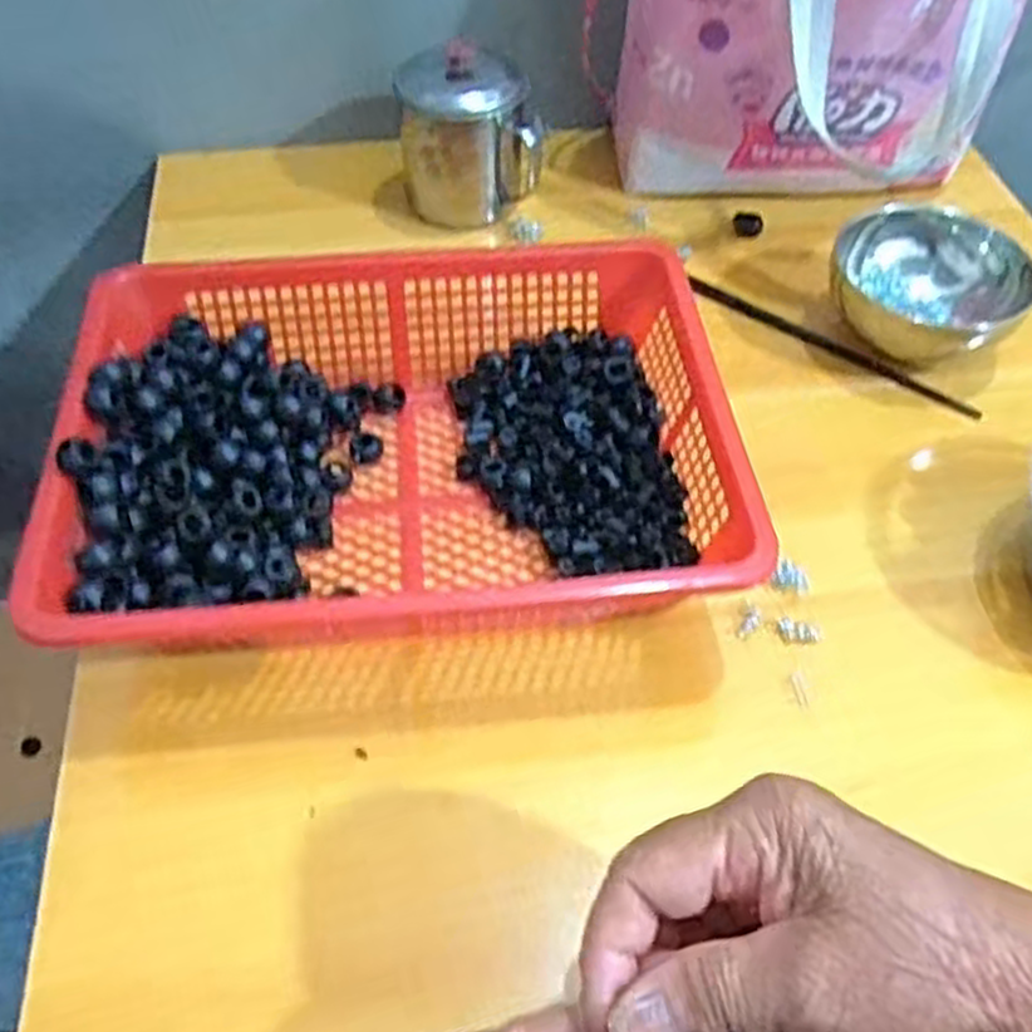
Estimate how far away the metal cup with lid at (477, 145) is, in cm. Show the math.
Opposite edges: (459, 38), (459, 229)
Physical size ≈ 12.4 cm
Apparent size = 229 − 38 = 191 px
Focal length ≈ 960 px
Distance from the camera = focal length × physical size / apparent size = 960 × 12.4 / 191 = 62.3 cm
